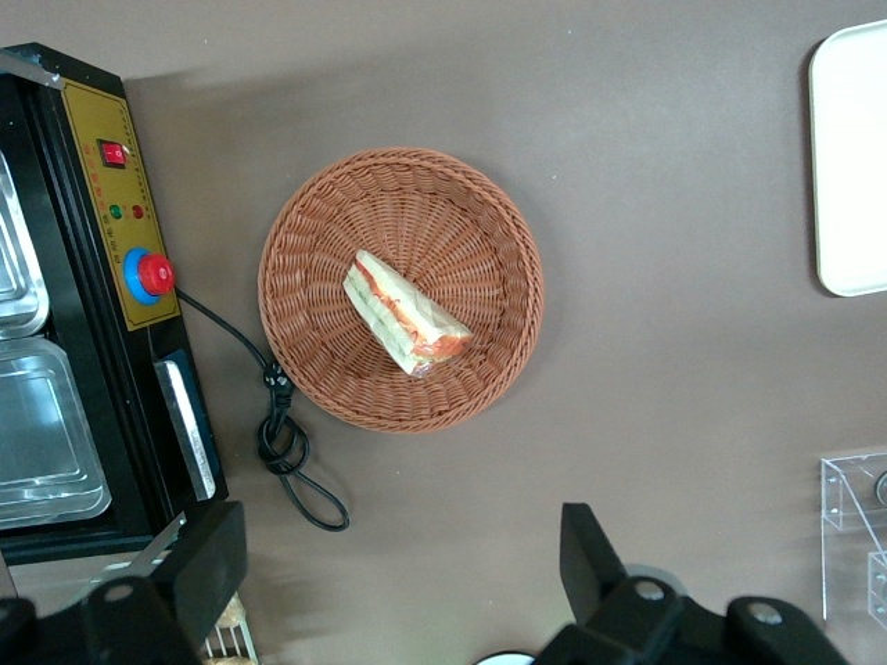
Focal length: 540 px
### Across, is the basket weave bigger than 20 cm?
yes

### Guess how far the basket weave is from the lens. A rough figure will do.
The depth is 57 cm.

